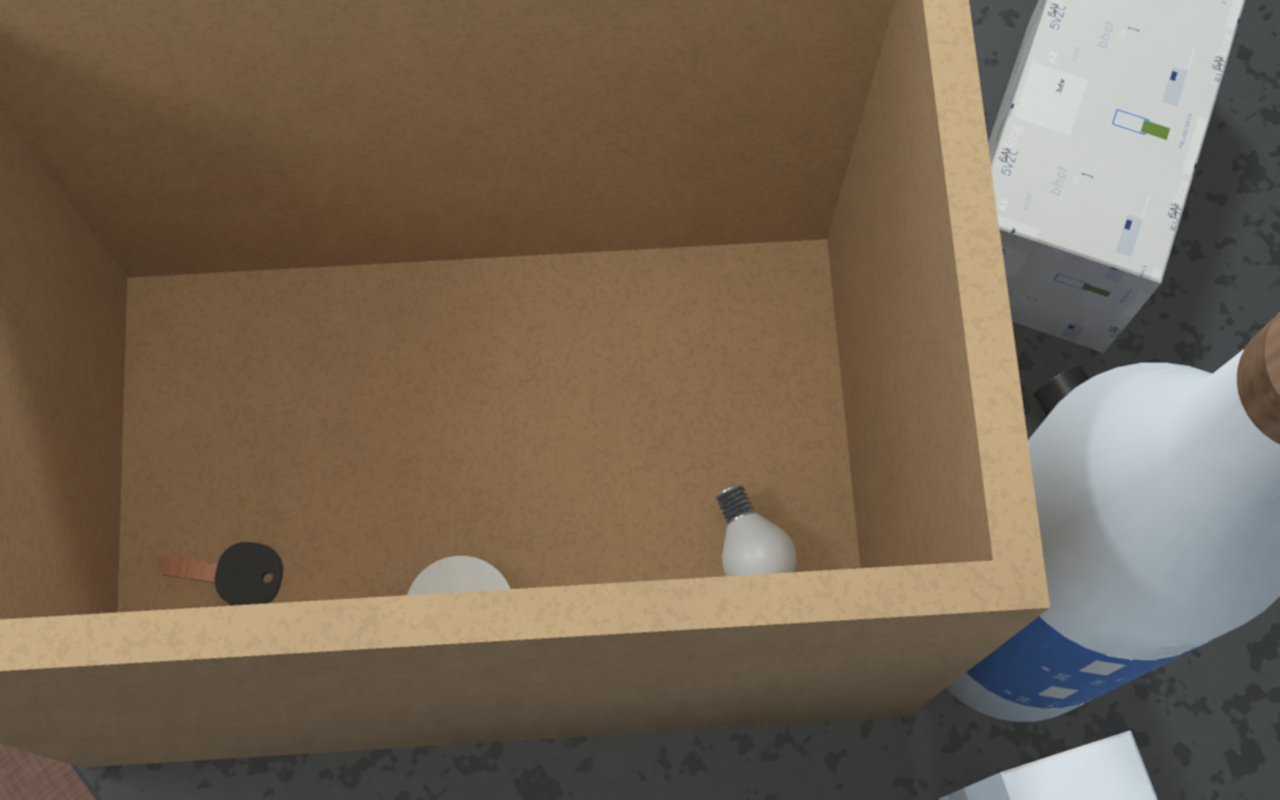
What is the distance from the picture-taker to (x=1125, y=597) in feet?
1.440

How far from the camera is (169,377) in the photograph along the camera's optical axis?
0.658 meters

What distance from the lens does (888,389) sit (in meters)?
0.553

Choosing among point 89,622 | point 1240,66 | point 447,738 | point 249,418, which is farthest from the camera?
point 1240,66

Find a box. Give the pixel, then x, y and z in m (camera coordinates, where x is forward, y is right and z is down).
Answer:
(1102,154), at (0.607, 0.164, -0.087)

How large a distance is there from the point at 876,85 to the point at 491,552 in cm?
22.5

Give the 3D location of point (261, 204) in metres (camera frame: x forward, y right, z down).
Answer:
(0.612, -0.135, -0.070)

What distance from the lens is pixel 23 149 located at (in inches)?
21.82

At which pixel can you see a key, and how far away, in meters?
[233,572], 0.632 meters

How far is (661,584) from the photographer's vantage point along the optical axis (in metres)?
0.415

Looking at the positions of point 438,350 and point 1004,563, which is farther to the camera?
point 438,350

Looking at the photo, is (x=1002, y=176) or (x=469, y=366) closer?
(x=1002, y=176)

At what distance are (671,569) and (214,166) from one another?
0.219 m

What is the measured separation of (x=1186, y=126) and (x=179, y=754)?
419 mm

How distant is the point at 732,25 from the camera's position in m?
0.511

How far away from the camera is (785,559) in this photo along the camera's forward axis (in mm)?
614

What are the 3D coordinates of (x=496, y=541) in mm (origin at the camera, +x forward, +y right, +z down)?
(639, -54, 53)

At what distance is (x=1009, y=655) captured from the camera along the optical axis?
1.754ft

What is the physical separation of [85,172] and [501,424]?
0.579 ft
